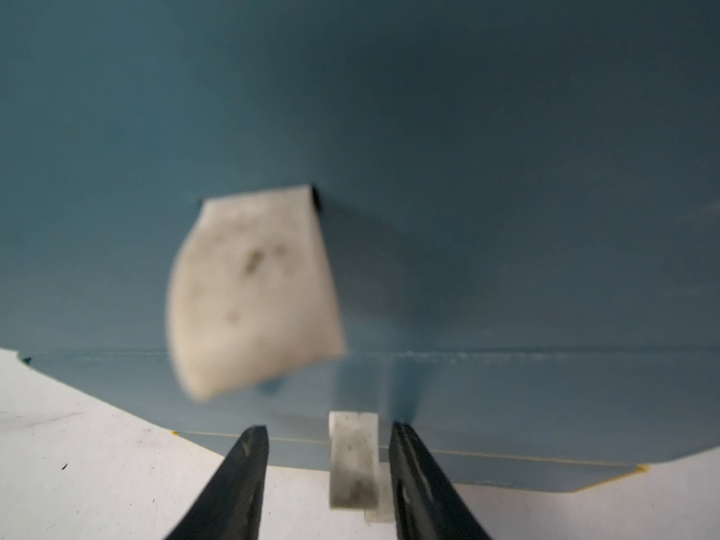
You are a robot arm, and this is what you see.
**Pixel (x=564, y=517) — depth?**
Pixel (x=564, y=517) sits about 16.1 cm away.

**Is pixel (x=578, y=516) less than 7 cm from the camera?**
no

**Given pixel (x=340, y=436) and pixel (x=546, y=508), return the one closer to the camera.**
Pixel (x=340, y=436) is nearer the lens.

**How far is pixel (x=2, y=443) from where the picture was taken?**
Its depth is about 21.4 cm.

